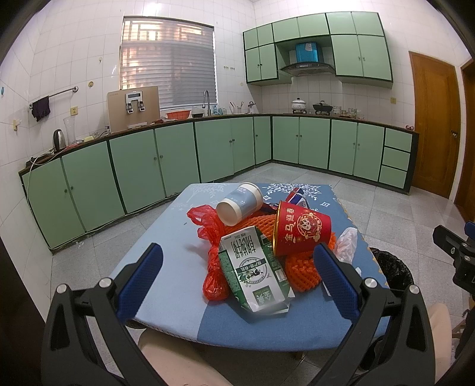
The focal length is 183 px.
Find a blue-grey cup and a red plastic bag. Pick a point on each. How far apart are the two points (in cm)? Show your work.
Blue-grey cup: at (241, 203), depth ≈ 32.6 cm
Red plastic bag: at (212, 234), depth ≈ 32.9 cm
Offset in the image plane ≈ 7.8 cm
Depth offset = 32.9 - 32.6 = 0.3 cm
Total distance = √(offset in the image plane² + depth offset²) = √(7.8² + 0.3²) = 7.8 cm
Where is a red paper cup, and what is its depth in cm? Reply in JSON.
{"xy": [303, 228], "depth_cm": 24.5}
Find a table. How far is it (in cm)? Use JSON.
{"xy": [166, 285], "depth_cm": 28.5}
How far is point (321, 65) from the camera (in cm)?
181.9
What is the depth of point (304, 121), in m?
2.275
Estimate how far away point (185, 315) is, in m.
0.228
